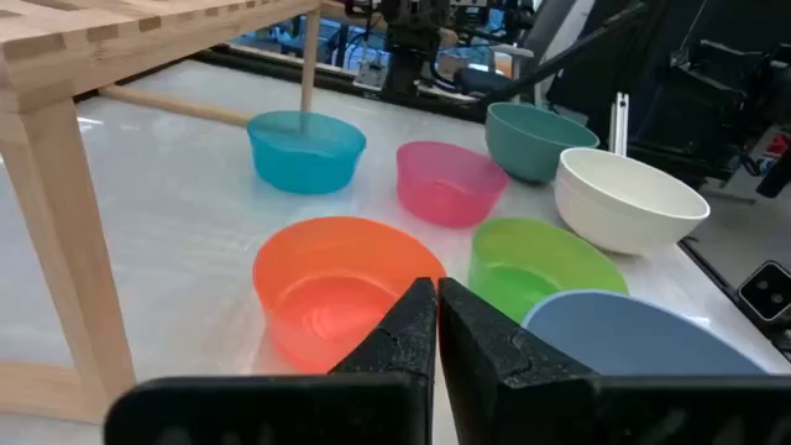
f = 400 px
Input: Planning a pinch grasp on the pink bowl near column 440, row 198: how wide is it, in cm? Leave out the unit.
Output: 10.2
Input: Say how far the pink bowl near column 440, row 198 is from the green bowl near column 534, row 261. In cm, please. Leave out the unit.
Output: 10.3
Input: How far into the scene is the green bowl near column 534, row 261, counting from the camera, in cm? Leave out the unit.
Output: 35.7
